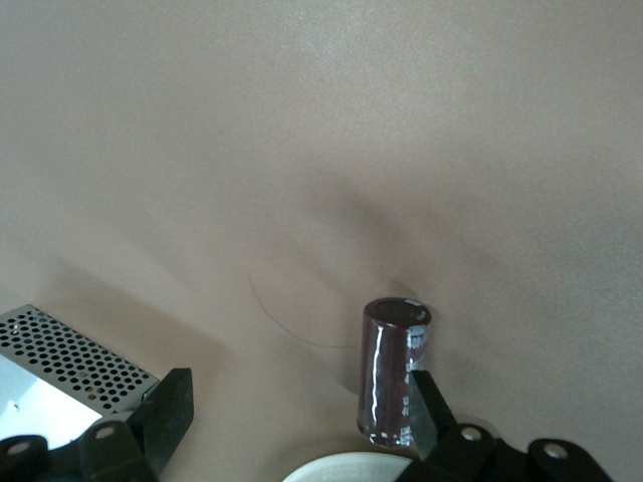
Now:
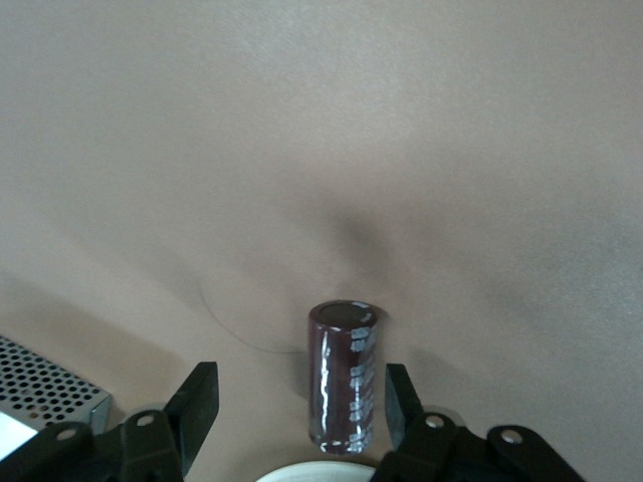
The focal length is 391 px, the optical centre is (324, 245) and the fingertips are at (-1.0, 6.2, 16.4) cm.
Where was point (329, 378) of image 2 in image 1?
[382, 373]
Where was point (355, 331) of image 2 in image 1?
[412, 329]
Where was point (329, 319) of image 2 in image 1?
[384, 316]
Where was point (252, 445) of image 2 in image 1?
[297, 434]
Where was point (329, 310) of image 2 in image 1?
[383, 307]
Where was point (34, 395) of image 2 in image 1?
[91, 377]
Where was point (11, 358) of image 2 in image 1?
[67, 342]
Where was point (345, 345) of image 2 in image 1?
[401, 342]
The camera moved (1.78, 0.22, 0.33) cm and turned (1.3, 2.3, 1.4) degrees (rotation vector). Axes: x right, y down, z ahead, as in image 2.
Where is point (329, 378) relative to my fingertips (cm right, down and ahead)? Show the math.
Same point in image 1: (382, 373)
Lens distortion: small
Without the rotation = (382, 373) rotated by (-1.3, -2.3, -1.4) degrees = (370, 381)
Shift in x = 370 - 329 = 41 px
Pixels from centre = 370 - 324 = 46 px
Depth = (focal length · move right - pixels from centre · move ahead) / shift = (391 · 1.78 - 46 · 0.33) / 41 = (695.98 - 15.18) / 41 = 680.8 / 41 = 16.6 cm
Right of the camera = (x - centre x) · depth / focal length = (329 - 324) · 16.6 / 391 = 0.2 cm
Down from the camera = (y - centre y) · depth / focal length = (378 - 245) · 16.6 / 391 = 5.6 cm
From the fingertips = (right, down, depth) - fingertips = (0.2, 5.6, 16.6) - (-1.0, 6.2, 16.4) = (1.2, -0.6, 0.2) cm
Between the fingers? yes
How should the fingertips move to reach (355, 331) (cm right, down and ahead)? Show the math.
Same point in image 1: (412, 329)
Lens distortion: small
Without the rotation = (412, 329) rotated by (-1.3, -2.3, -1.4) degrees = (398, 336)
Shift in x = 398 - 355 = 43 px
Pixels from centre = 398 - 324 = 74 px
Depth = (focal length · move right - pixels from centre · move ahead) / shift = (391 · 1.78 - 74 · 0.33) / 43 = (695.98 - 24.42) / 43 = 671.56 / 43 = 15.6 cm
Right of the camera = (x - centre x) · depth / focal length = (355 - 324) · 15.6 / 391 = 1.2 cm
Down from the camera = (y - centre y) · depth / focal length = (331 - 245) · 15.6 / 391 = 3.4 cm
From the fingertips = (right, down, depth) - fingertips = (1.2, 3.4, 15.6) - (-1.0, 6.2, 16.4) = (2.2, -2.8, -0.8) cm
Between the fingers? no
